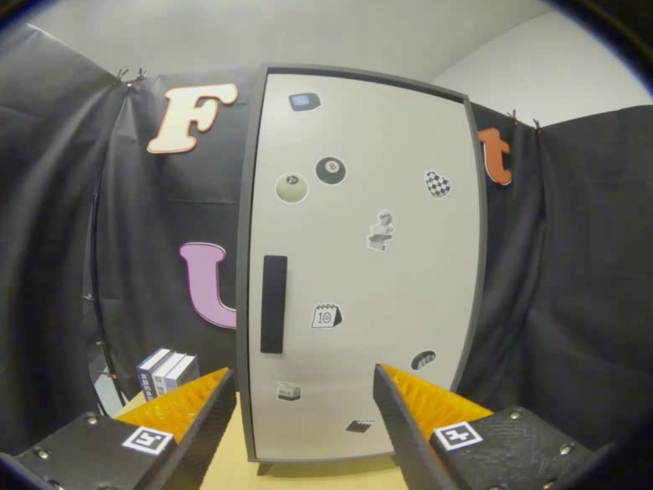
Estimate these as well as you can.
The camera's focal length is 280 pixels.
<question>Taking depth into account, what's the distance between the surface at [206, 144] and the surface at [173, 342]? (in centimetres) Digits only.</question>
<answer>73.7</answer>
<question>The surface at [290, 314] closer than 24 centimeters to the lens? Write 1 for yes and 0 for no.</question>
<answer>0</answer>
<question>At what distance from the camera does the surface at [206, 144] appear? (in centimetres) Digits only.</question>
<answer>73.8</answer>
<question>Need depth of the surface at [217, 326] from the camera. (in centimetres) Digits only.</question>
<answer>77.0</answer>
<question>Tell me the distance from the viewpoint to the surface at [482, 218]. (in centimetres) Digits only.</question>
<answer>37.8</answer>
